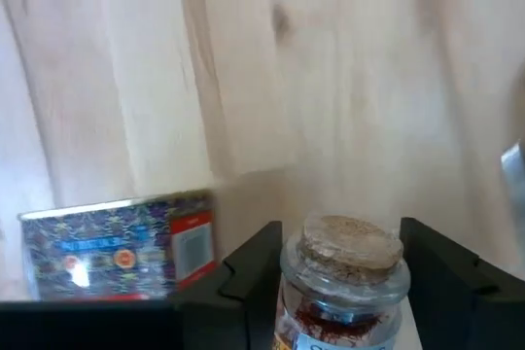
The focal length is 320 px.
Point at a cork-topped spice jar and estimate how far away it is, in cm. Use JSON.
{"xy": [344, 277], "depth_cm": 7.9}
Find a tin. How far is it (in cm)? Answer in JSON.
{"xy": [118, 243], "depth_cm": 11.5}
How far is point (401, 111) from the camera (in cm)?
14.3
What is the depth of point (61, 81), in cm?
16.8
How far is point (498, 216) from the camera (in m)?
0.138
